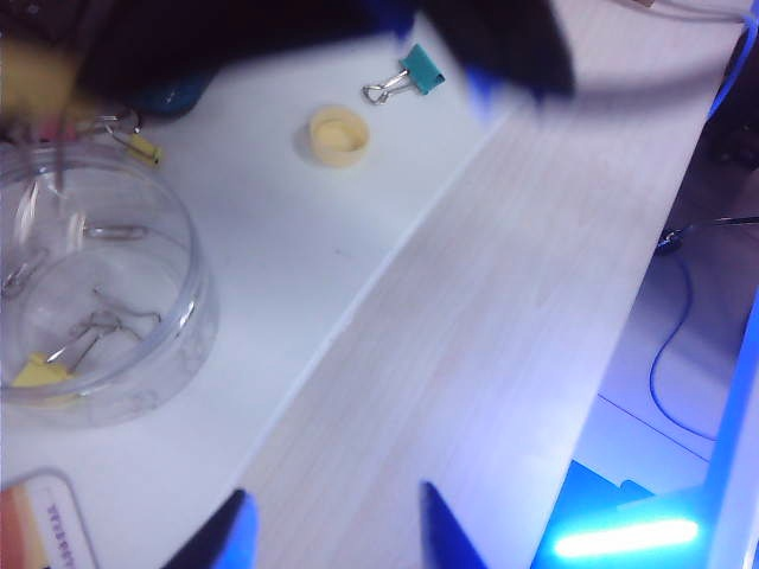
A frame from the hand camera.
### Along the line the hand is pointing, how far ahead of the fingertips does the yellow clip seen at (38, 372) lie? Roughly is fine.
Around 115 millimetres.

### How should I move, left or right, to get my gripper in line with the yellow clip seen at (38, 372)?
Left.

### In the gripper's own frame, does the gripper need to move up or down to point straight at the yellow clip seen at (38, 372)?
Down.

